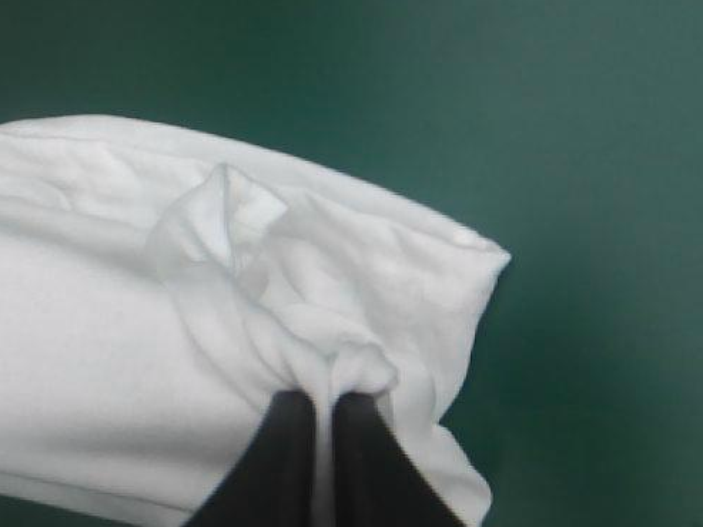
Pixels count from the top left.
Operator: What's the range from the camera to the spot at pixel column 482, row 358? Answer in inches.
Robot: 8.5 inches.
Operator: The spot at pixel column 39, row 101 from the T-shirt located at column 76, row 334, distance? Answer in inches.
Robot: 5.7 inches.
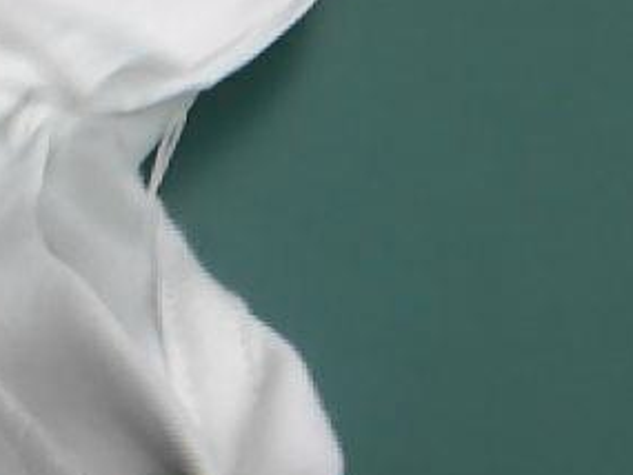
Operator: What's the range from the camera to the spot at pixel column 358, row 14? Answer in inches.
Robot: 14.9 inches.
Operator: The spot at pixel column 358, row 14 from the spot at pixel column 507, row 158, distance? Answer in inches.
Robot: 2.7 inches.
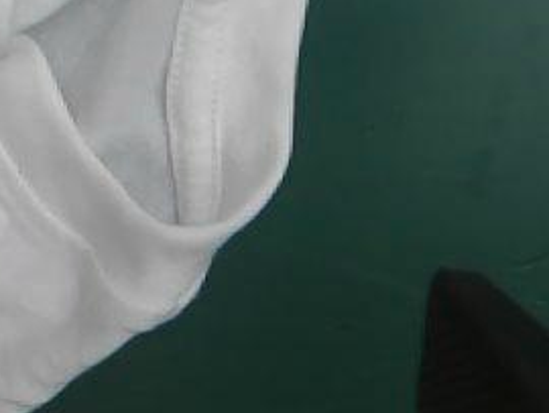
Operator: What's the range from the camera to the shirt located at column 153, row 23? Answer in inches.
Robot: 7.7 inches.
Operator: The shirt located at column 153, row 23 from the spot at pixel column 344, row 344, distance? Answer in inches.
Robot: 3.3 inches.
